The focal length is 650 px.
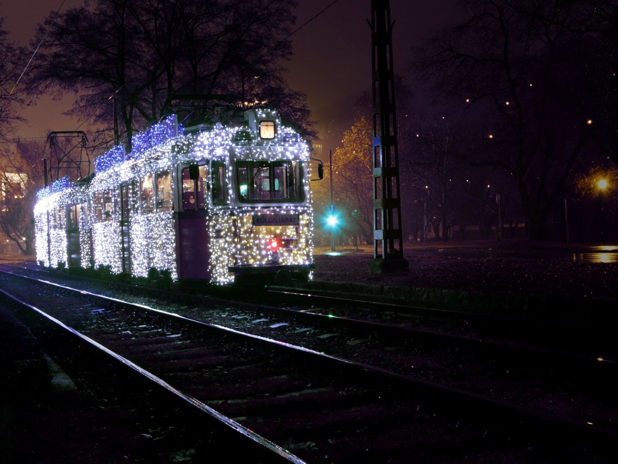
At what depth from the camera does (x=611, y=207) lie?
46009mm

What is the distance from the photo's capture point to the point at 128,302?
1430cm

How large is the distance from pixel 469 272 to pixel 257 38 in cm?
1714

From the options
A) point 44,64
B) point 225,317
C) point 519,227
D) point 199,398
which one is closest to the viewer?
point 199,398

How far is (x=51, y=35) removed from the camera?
28339 millimetres

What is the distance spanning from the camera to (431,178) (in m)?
50.1

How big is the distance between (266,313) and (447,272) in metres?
6.95

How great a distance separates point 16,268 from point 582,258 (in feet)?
99.7

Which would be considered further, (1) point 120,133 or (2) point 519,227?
(2) point 519,227

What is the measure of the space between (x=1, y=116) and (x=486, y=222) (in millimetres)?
50055

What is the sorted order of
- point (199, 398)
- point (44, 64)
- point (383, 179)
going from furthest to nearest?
point (44, 64)
point (383, 179)
point (199, 398)

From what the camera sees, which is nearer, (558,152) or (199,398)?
(199,398)

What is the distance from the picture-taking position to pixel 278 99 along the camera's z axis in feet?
97.6

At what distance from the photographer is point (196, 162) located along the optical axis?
44.9ft

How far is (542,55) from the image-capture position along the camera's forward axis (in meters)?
33.8

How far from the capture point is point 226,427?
4.72 meters

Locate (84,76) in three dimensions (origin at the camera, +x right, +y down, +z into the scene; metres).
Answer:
(-10.14, -7.05, 29.05)

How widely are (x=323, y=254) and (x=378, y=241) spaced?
1742 cm

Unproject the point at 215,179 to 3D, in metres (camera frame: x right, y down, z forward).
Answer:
(-1.96, -1.09, 13.57)

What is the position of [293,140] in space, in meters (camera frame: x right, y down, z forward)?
(-0.35, -1.99, 14.28)

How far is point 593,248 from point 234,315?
22511 mm

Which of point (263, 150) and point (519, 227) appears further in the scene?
point (519, 227)

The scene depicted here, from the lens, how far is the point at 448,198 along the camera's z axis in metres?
58.7
